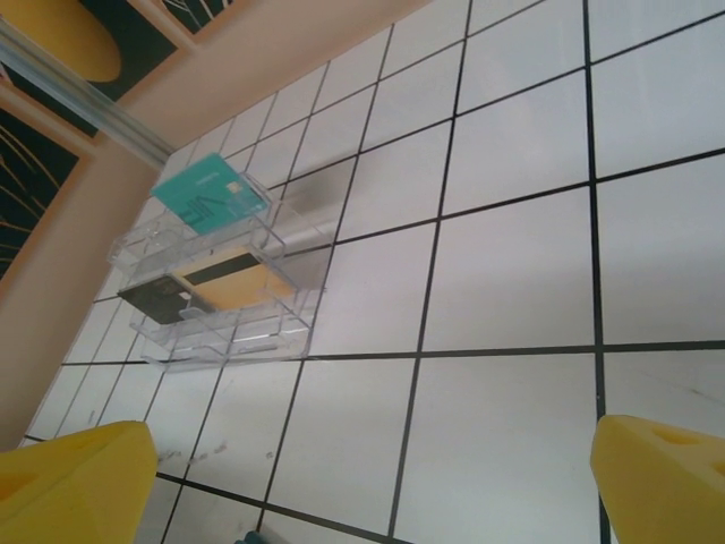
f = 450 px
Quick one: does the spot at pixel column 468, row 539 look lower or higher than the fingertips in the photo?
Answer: lower
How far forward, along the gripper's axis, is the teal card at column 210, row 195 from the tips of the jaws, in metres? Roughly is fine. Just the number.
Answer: 0.26
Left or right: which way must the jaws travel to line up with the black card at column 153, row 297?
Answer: left
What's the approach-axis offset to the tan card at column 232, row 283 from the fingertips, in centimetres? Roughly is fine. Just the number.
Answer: 24
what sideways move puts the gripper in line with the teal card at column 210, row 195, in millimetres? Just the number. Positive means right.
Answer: -117
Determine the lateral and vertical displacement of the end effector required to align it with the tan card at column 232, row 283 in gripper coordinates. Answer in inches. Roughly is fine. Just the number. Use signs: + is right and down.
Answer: [-4, 3]
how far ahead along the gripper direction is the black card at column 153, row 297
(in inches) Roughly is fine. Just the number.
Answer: 11
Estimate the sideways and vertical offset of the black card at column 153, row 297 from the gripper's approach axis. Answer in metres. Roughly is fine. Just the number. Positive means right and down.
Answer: [-0.19, 0.12]
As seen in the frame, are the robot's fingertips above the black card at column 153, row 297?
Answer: no
